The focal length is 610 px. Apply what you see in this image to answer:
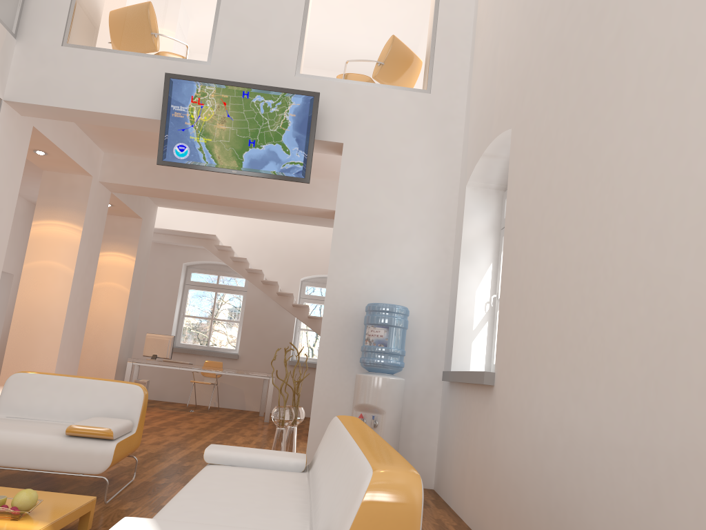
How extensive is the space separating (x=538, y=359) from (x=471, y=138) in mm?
2805

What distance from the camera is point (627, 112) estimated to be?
94.9 inches

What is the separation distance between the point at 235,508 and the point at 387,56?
4.75m

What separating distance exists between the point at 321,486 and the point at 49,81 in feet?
16.2

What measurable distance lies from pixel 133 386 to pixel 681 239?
3534mm

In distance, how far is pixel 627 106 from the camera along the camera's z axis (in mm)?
2422

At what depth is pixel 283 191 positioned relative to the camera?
813 centimetres

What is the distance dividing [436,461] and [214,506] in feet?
11.1

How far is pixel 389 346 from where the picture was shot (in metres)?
4.99

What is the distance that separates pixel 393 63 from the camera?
5.90m

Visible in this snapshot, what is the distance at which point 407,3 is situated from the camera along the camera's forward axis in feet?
19.7

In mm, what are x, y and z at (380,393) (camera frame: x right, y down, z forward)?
(223, 1029, 4892)

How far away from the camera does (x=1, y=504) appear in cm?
256

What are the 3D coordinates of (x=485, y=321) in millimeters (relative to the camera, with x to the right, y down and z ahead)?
(1121, 483, 5190)

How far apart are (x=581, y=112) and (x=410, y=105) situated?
3.07 metres

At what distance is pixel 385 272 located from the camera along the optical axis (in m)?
5.53

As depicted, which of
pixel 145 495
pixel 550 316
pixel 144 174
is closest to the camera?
pixel 550 316

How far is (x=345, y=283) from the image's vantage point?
5493 mm

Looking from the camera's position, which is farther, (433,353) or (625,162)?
(433,353)

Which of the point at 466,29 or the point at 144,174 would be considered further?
the point at 144,174

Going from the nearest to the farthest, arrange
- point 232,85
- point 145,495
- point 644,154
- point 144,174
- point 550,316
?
point 644,154, point 550,316, point 145,495, point 232,85, point 144,174

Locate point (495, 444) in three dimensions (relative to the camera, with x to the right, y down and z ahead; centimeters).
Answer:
(84, 106, 363)

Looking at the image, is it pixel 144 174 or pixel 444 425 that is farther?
pixel 144 174
